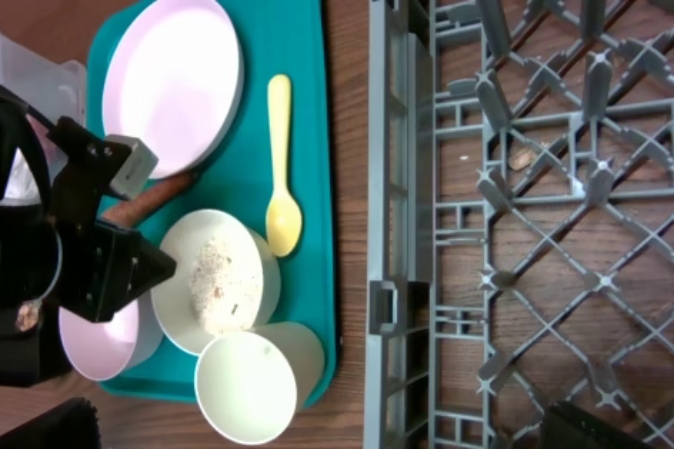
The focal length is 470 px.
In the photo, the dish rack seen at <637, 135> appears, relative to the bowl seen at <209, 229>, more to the right.
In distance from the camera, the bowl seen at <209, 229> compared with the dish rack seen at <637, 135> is farther.
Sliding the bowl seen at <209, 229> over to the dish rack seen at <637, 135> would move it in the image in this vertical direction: up.
